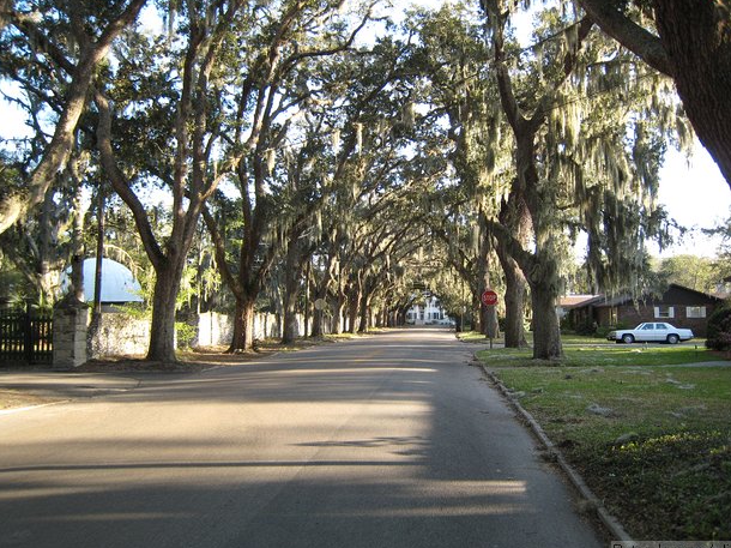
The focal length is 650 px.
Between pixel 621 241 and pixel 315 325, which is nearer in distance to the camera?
pixel 621 241

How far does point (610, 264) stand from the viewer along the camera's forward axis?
21119mm

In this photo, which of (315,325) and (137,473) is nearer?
(137,473)

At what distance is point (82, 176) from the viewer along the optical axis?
2447 cm

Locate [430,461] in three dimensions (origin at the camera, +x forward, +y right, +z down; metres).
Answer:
(7.43, 0.75, 2.15)

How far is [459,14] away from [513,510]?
18.6 meters

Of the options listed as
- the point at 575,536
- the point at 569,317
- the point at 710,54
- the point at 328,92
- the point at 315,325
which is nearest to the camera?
the point at 575,536

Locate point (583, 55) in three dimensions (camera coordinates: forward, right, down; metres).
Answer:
(17.49, 5.93, -5.95)

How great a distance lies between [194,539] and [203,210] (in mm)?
20196

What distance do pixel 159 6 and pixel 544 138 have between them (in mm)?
12329

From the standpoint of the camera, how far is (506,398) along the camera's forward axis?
42.9 ft

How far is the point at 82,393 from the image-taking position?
46.9ft

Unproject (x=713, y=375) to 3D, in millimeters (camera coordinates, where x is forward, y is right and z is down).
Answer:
(15423, 8335, 2437)

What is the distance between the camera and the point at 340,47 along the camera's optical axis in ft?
73.3

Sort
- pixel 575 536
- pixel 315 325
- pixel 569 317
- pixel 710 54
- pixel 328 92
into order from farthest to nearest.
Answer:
pixel 569 317, pixel 315 325, pixel 328 92, pixel 710 54, pixel 575 536

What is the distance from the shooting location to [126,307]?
26962 millimetres

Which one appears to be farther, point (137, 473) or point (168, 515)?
point (137, 473)

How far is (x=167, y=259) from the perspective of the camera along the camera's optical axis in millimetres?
20628

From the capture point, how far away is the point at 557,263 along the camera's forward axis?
19652 millimetres

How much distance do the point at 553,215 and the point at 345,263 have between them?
98.7 ft

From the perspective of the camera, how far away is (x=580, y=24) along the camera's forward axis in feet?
52.7

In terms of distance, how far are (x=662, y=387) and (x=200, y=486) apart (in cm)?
1026

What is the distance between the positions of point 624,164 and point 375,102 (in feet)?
32.9
